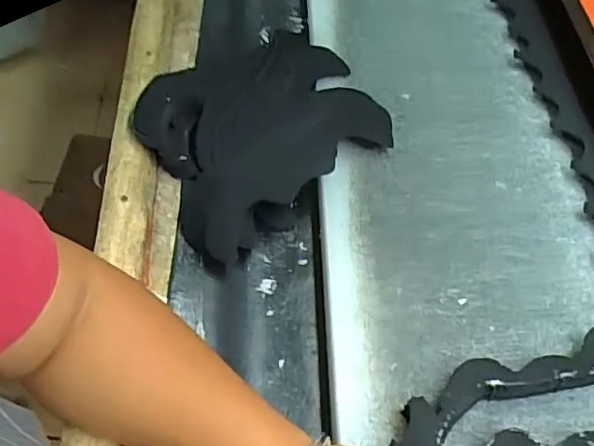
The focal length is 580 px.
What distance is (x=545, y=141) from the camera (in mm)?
634

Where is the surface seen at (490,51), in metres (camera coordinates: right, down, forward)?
(0.242, -0.214, 0.721)

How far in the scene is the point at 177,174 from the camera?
57.4 cm

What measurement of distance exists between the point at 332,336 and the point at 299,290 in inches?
2.60

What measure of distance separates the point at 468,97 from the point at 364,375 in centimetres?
36.4

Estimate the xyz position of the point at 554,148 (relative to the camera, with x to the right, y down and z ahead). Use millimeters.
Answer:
(280, -81, 628)

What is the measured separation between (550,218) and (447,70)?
25.4 cm

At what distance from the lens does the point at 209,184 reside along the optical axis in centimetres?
56.3

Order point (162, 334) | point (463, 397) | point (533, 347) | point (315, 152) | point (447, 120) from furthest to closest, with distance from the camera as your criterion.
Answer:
point (447, 120) → point (315, 152) → point (533, 347) → point (463, 397) → point (162, 334)

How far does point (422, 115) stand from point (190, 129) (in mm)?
260

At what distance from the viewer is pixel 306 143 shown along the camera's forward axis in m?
0.573

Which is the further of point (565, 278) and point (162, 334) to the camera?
point (565, 278)

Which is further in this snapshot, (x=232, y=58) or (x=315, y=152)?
(x=232, y=58)

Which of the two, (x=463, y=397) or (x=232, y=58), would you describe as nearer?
(x=463, y=397)

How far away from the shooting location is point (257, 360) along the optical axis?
0.506 metres

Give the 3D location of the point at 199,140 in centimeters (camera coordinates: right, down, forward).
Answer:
(-9.7, -8.2, 57.5)

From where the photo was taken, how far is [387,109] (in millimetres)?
624

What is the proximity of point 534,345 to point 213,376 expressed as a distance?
283 millimetres

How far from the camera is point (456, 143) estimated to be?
2.041ft

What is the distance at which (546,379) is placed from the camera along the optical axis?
459 mm

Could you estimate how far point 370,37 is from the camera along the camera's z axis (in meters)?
0.993

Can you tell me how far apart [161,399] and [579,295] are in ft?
1.263

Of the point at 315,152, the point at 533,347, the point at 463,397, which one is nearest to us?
the point at 463,397
